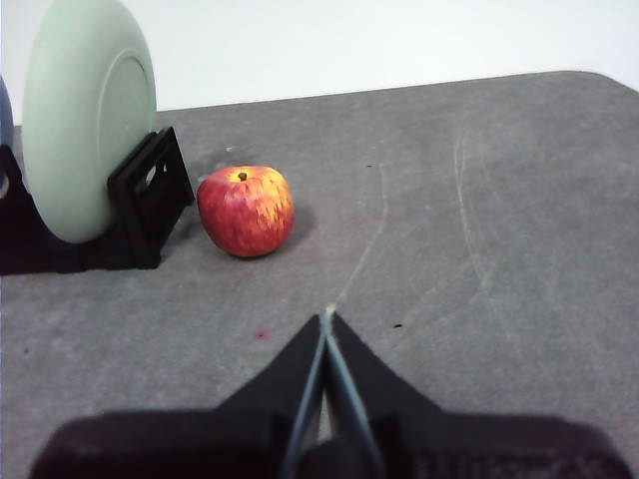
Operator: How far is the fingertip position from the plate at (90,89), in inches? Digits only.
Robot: 10.1
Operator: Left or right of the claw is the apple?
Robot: left
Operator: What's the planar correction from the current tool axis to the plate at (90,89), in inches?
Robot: 6.1 left / 2.2 up
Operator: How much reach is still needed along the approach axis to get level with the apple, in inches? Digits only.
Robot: 8.0
